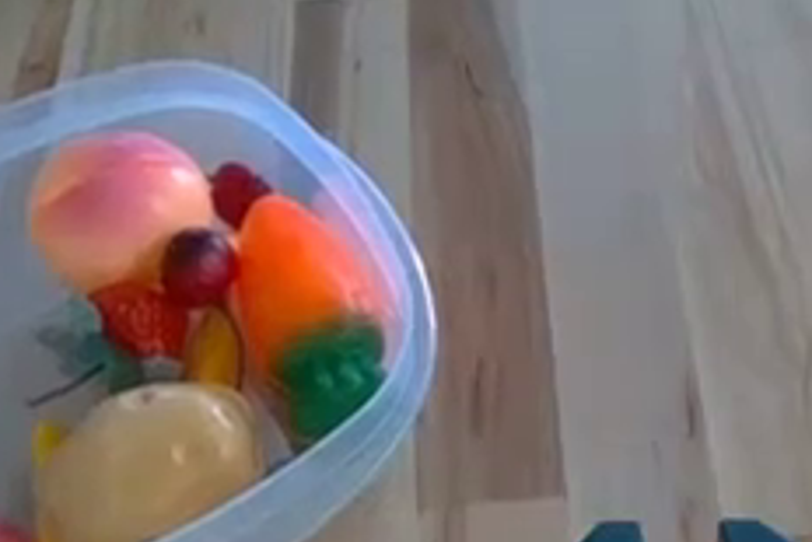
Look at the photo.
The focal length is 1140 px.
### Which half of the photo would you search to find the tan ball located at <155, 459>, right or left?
left

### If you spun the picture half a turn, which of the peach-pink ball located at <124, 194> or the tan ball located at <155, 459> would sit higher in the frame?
the tan ball

